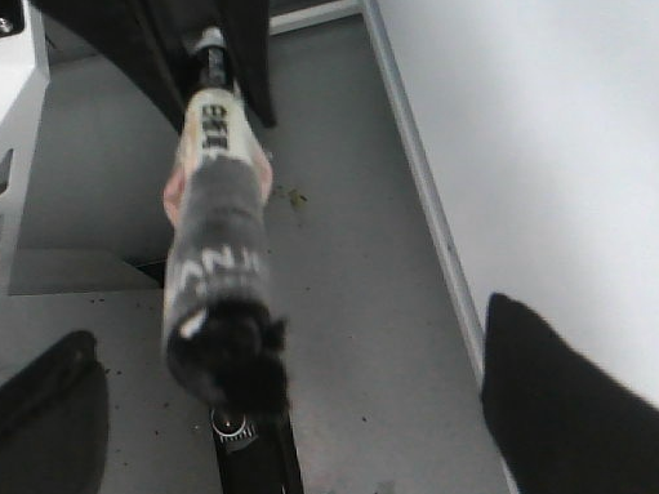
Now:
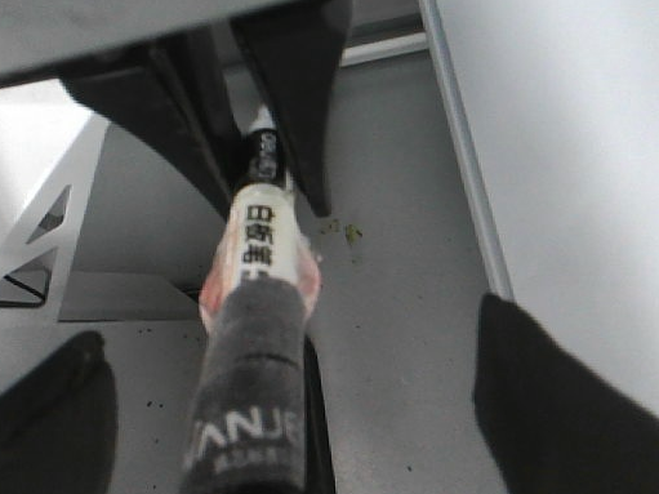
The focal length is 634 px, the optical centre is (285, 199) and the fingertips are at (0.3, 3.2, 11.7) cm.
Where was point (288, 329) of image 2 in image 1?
[248, 194]
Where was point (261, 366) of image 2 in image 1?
[228, 218]
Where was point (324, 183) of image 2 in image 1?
[269, 93]
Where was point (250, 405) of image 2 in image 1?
[222, 244]
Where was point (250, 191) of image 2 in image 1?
[203, 95]
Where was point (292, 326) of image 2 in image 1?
[251, 193]
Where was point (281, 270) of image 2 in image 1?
[238, 154]
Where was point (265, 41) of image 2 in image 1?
out of view
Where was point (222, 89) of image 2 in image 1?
[168, 8]
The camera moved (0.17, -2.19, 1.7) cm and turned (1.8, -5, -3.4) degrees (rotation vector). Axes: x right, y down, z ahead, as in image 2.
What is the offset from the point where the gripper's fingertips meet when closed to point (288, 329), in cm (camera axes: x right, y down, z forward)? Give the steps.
Same point in image 1: (248, 194)
Lens distortion: small
With the camera's turn undone = (248, 194) rotated by (-1.8, 5, 3.4) degrees = (303, 213)
Disparity in y = 213 − 329 = -116 px
Pixels from centre = 213 − 199 = 14 px
Depth = (focal length × move down − pixels from centre × move ahead) ÷ disparity = (634 × (-2.19) − 14 × 1.7) ÷ (-116) = (-1388.46 − 23.8) ÷ (-116) = -1412.26 ÷ (-116) = 12.2 cm
Right of the camera = (x − centre x) × depth ÷ focal length = (288 − 285) × 12.2 ÷ 634 = 0.1 cm
Down from the camera = (y − centre y) × depth ÷ focal length = (329 − 199) × 12.2 ÷ 634 = 2.5 cm
From the fingertips = (right, down, depth) − fingertips = (0.1, 2.5, 12.2) − (0.3, 3.2, 11.7) = (-0.2, -0.7, 0.5) cm
Would closing now pinch that exact spot? maybe
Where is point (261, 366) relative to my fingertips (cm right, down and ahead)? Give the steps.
Same point in image 1: (228, 218)
Lens distortion: small
With the camera's turn undone = (228, 218) rotated by (-1.8, 5, 3.4) degrees = (282, 236)
Disparity in y = 236 − 366 = -130 px
Pixels from centre = 236 − 199 = 37 px
Depth = (focal length × move down − pixels from centre × move ahead) ÷ disparity = (634 × (-2.19) − 37 × 1.7) ÷ (-130) = (-1388.46 − 62.9) ÷ (-130) = -1451.36 ÷ (-130) = 11.2 cm
Right of the camera = (x − centre x) × depth ÷ focal length = (261 − 285) × 11.2 ÷ 634 = -0.4 cm
Down from the camera = (y − centre y) × depth ÷ focal length = (366 − 199) × 11.2 ÷ 634 = 3.0 cm
From the fingertips = (right, down, depth) − fingertips = (-0.4, 3.0, 11.2) − (0.3, 3.2, 11.7) = (-0.7, -0.2, -0.5) cm
Would closing now pinch that exact spot? yes
